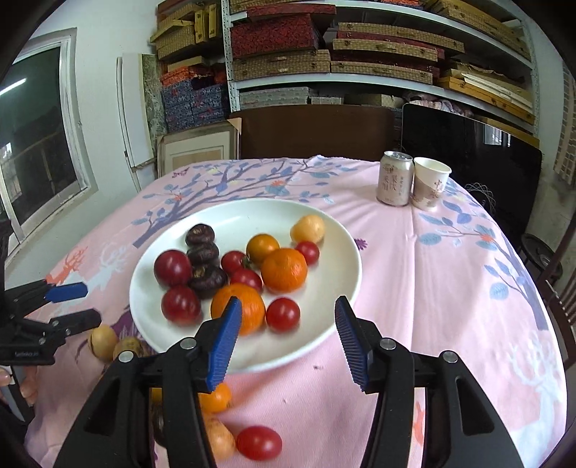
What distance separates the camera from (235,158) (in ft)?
3.710

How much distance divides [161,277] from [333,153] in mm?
1083

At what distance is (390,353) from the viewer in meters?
0.069

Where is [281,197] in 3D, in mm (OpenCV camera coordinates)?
(-15, -91, 414)

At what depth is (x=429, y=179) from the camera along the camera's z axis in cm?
30.7

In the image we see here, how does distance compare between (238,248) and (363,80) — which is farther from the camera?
(363,80)

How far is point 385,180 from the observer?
1.157 feet

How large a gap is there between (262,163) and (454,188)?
496 mm

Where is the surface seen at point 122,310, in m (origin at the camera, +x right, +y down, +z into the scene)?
(-0.211, 0.082, 0.212)

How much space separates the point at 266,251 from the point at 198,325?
10.5 centimetres

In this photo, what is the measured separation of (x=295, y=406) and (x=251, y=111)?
1.290m

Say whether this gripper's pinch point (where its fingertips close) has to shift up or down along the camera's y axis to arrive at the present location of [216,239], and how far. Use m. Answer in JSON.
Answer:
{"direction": "up", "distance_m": 0.045}

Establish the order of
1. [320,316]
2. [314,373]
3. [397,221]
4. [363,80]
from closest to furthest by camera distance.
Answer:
[314,373] → [320,316] → [397,221] → [363,80]

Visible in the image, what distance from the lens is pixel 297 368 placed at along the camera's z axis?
0.163 m

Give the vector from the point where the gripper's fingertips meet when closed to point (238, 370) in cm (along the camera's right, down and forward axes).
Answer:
(-3.6, 4.9, 0.3)

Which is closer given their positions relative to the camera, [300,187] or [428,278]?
[428,278]

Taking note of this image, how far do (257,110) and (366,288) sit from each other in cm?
117.6

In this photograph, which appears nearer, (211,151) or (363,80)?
(363,80)

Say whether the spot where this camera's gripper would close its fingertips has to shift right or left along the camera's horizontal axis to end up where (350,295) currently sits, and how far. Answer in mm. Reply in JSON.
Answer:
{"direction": "right", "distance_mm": 52}

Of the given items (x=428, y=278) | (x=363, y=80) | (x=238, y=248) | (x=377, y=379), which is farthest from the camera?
(x=363, y=80)

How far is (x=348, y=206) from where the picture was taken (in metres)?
0.372

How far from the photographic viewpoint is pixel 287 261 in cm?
20.5

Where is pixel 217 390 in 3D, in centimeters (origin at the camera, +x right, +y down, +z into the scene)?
(-5.1, 10.3, 12.7)

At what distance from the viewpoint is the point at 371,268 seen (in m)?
0.249

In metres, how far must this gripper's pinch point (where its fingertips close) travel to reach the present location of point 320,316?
0.071

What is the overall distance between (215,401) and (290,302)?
3.95 inches

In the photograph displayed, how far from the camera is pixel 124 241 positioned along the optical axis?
331mm
